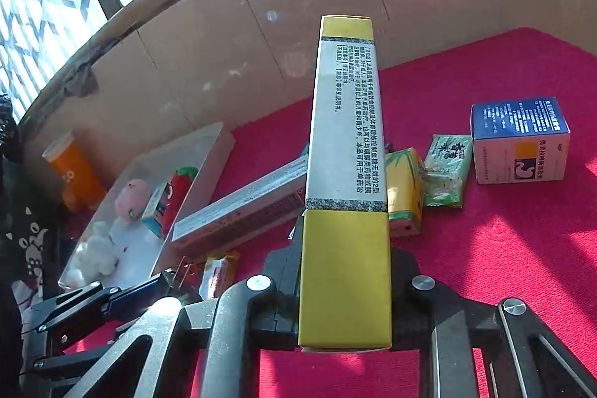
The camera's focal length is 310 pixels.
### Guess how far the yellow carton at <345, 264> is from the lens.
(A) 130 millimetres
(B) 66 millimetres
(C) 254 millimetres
B

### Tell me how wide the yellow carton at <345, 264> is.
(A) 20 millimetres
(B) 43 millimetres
A

